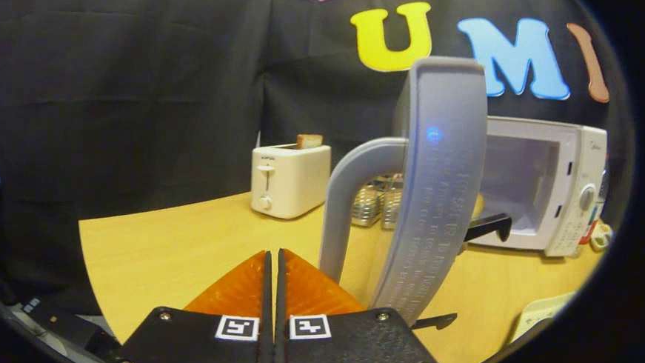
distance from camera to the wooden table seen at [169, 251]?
34.7 cm
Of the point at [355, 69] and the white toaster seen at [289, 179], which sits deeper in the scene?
the point at [355, 69]
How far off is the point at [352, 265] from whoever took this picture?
34.5 cm
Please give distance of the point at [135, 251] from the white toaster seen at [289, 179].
34.2 cm
